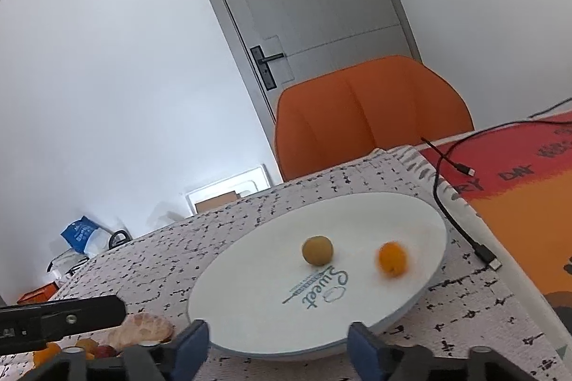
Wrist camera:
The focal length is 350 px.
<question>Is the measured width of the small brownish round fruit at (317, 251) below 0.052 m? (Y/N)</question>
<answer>Y</answer>
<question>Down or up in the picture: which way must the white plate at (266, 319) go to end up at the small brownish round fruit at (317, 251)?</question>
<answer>Up</answer>
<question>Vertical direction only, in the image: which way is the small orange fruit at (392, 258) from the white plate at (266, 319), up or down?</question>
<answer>Up</answer>
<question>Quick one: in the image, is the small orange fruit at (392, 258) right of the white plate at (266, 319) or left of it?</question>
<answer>Right</answer>
